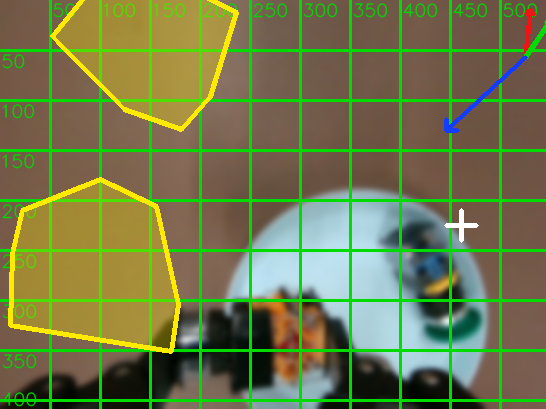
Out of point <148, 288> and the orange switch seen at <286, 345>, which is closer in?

The orange switch seen at <286, 345>.

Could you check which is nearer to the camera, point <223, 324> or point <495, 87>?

Point <223, 324>.

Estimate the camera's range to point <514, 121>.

Around 0.250 m.

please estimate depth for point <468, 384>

Around 0.233 m.

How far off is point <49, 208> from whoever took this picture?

Around 0.230 m.

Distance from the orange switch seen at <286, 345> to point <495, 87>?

Around 0.246 m.

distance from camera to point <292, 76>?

Around 0.239 m.

